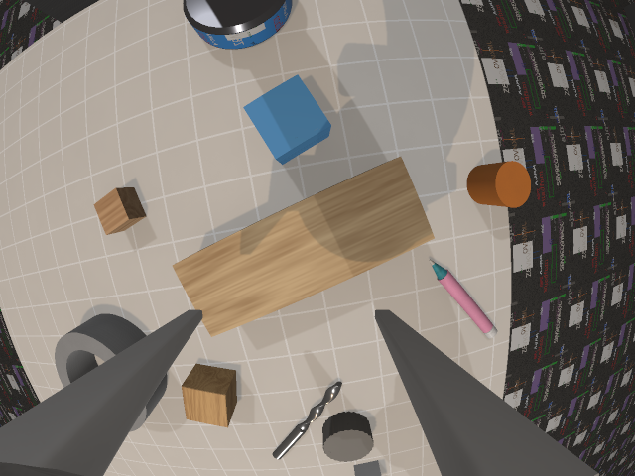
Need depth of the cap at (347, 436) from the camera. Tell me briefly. Looks like 23.5 centimetres.
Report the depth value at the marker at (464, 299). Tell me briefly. Close to 23.2 centimetres.
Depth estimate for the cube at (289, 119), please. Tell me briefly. Looks like 18.3 centimetres.
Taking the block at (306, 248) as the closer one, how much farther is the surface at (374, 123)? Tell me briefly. Roughly 3.9 centimetres farther from the camera.
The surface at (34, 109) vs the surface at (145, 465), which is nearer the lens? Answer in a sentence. The surface at (34, 109) is in front.
